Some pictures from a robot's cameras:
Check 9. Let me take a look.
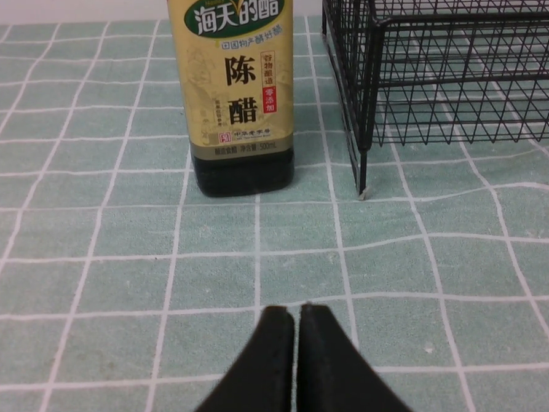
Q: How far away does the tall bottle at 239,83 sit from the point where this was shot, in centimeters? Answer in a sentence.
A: The depth is 31.5 centimeters.
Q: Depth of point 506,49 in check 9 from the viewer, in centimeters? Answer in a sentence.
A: It's 54.9 centimeters away.
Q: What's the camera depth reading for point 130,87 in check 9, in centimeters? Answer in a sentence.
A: It's roughly 46.2 centimeters from the lens.
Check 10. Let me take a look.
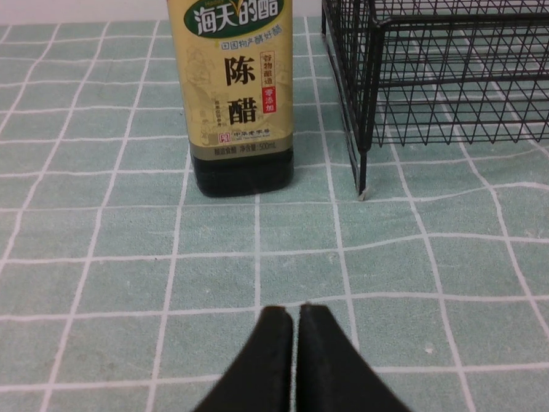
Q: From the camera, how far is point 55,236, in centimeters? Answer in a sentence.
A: Point 55,236 sits about 32.2 centimeters away.
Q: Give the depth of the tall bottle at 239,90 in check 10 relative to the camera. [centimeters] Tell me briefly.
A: Roughly 31.8 centimeters from the viewpoint.
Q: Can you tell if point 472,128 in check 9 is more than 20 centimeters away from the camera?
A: yes
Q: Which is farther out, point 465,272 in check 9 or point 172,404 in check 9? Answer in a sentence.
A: I think point 465,272 in check 9.
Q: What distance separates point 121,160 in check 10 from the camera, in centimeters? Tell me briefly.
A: About 38.2 centimeters from the camera.
